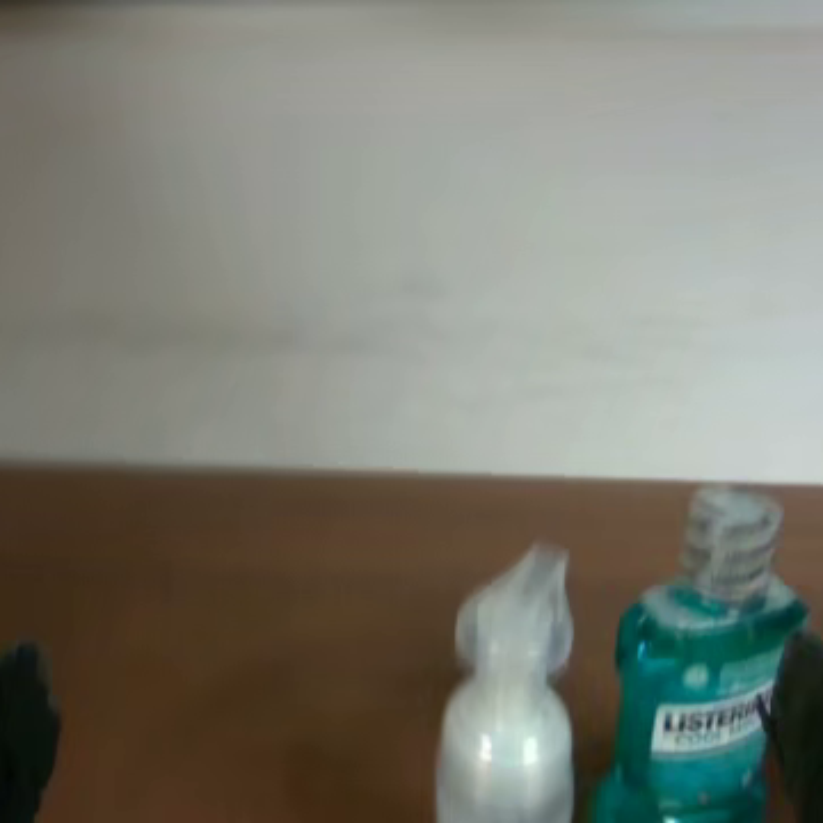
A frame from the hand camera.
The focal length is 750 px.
For alignment with the mouthwash at pixel (705, 629), the direction of travel is right.
